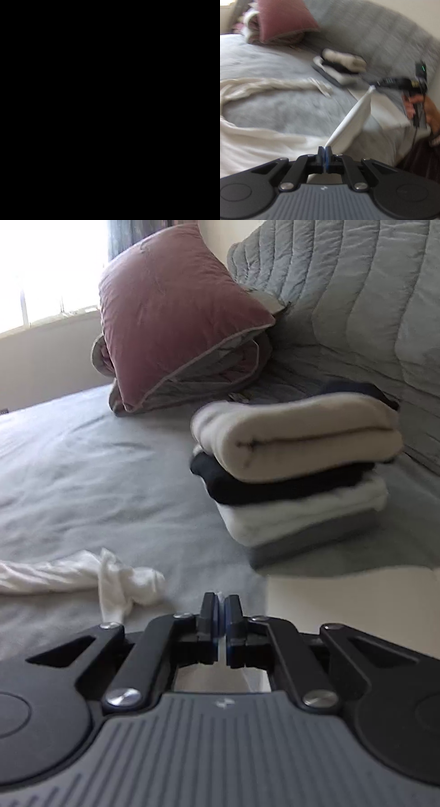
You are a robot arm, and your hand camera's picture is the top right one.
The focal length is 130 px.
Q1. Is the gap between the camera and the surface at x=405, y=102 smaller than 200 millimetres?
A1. No

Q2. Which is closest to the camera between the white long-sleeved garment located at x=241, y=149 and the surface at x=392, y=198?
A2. The surface at x=392, y=198

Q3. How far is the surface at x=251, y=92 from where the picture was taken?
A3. Around 269 millimetres

